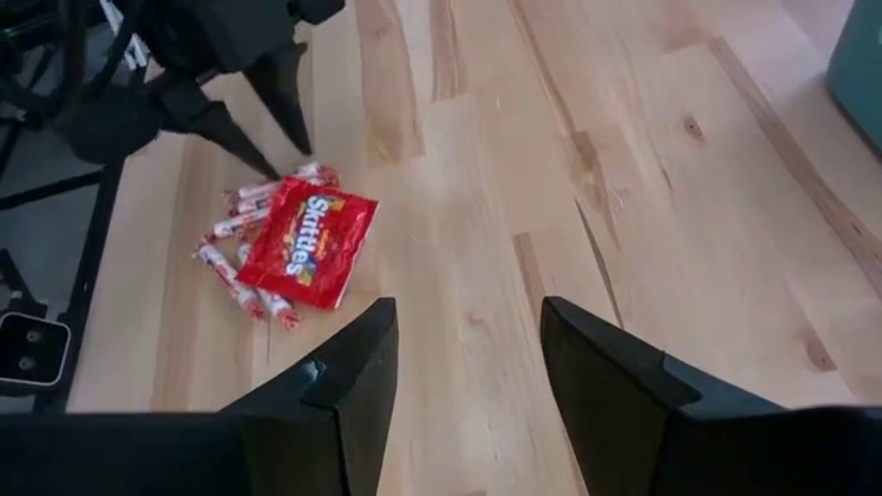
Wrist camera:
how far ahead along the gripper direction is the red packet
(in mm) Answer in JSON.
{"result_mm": 184}

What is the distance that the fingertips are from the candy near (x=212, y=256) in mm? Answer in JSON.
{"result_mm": 266}

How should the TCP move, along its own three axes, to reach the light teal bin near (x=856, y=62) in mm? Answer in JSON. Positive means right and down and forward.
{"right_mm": 212, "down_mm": -64, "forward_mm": 161}

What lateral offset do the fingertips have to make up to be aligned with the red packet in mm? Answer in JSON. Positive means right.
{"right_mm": -99}

